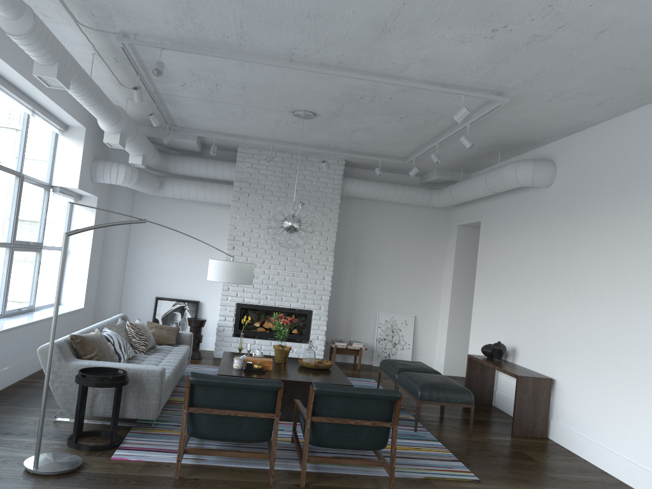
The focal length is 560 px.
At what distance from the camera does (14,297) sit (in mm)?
30592

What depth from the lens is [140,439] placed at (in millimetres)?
4404

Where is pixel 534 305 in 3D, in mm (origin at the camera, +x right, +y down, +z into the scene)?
(2391, 705, 6475)

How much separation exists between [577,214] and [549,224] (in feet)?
1.77

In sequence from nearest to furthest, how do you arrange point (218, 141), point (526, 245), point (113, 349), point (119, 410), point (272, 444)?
point (272, 444), point (119, 410), point (113, 349), point (526, 245), point (218, 141)

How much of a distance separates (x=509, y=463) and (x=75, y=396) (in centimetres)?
364

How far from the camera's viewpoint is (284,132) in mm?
7464

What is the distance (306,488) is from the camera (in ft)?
12.5

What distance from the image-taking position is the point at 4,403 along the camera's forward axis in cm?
498

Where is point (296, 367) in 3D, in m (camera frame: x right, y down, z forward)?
(-0.32, 1.32, 6.07)

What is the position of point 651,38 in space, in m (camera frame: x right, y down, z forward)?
(2.14, -1.35, 3.71)

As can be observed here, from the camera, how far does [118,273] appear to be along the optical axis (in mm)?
8714

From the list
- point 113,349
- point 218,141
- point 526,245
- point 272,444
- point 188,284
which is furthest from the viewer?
point 188,284

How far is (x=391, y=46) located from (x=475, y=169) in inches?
180

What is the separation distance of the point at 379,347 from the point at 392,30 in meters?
6.22

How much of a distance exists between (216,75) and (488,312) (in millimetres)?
4710

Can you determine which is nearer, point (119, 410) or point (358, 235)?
point (119, 410)

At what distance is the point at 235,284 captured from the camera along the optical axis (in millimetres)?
8527

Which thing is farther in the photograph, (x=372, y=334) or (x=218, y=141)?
(x=372, y=334)

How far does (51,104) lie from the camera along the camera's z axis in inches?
238

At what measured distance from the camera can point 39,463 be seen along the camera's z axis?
366cm

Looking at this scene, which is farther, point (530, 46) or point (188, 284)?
point (188, 284)

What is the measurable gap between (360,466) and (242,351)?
444 centimetres
